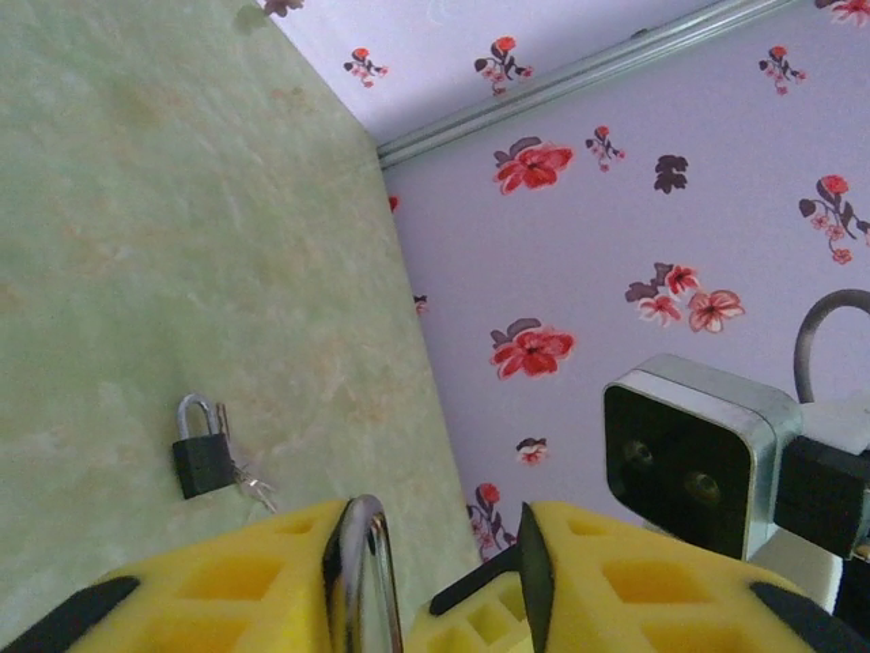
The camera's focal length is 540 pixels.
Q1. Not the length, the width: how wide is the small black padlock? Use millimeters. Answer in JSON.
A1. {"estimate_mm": 29}

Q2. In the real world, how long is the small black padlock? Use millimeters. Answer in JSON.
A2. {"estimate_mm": 49}

